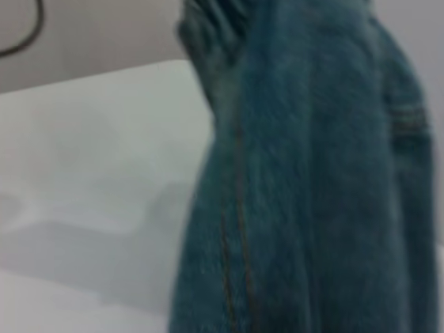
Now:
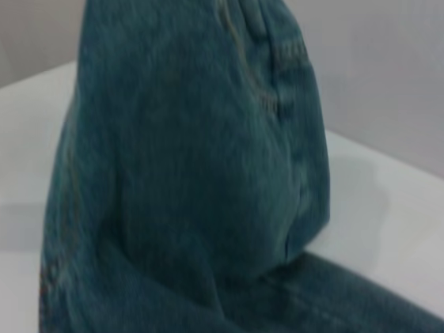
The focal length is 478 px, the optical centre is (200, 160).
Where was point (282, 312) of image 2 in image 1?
out of view
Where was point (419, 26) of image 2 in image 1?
out of view
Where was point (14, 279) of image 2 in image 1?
[44, 312]
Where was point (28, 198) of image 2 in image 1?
[72, 216]
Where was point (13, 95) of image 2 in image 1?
[72, 93]
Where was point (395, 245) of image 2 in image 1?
out of view
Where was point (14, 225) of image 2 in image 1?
[53, 246]
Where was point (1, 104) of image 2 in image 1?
[59, 101]
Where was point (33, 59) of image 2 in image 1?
[96, 52]
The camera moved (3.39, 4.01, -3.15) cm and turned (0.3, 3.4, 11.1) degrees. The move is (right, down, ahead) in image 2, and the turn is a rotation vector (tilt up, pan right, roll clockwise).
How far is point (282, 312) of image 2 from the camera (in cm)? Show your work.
In image 1: out of view, so can't triangulate
Depth ≈ 29.6 cm
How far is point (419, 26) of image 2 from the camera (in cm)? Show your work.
In image 1: out of view, so can't triangulate
Depth ≈ 34.1 cm
